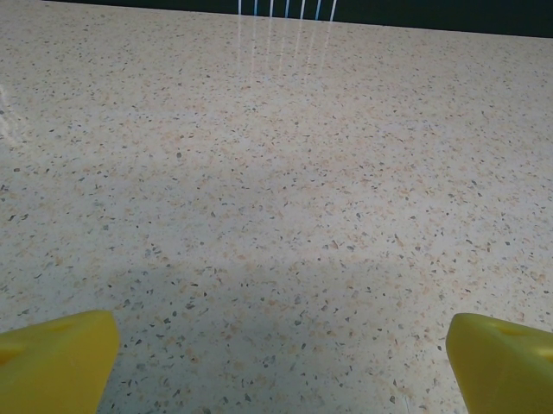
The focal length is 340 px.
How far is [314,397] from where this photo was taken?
0.144m

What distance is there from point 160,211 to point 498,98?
0.331 m

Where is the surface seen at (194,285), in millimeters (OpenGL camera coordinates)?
(-42, -41, -172)

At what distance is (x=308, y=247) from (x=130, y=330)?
100mm

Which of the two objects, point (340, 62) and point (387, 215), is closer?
point (387, 215)

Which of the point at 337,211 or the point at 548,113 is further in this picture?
the point at 548,113

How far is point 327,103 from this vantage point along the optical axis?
0.290 m

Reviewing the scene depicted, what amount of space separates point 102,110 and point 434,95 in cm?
29.1

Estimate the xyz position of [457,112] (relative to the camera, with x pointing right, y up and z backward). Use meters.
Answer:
(0.164, 0.085, -0.302)

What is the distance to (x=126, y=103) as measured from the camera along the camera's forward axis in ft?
0.864

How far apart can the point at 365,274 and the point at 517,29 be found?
17.54 inches

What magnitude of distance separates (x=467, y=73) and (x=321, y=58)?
157 mm

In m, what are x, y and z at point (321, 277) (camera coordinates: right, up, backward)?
(0.025, -0.038, -0.182)

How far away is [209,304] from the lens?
16.6cm

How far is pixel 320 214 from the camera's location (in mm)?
210

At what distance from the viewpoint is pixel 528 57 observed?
0.395 metres

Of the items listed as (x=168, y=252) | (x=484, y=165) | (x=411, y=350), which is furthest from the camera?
(x=484, y=165)

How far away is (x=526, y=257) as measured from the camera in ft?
0.669

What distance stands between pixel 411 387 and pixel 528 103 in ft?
1.026

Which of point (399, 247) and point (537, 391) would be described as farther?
point (399, 247)

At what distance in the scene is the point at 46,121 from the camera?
0.791ft

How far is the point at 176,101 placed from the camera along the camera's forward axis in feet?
0.888

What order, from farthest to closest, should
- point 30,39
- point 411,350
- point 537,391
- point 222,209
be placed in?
point 30,39 → point 222,209 → point 411,350 → point 537,391
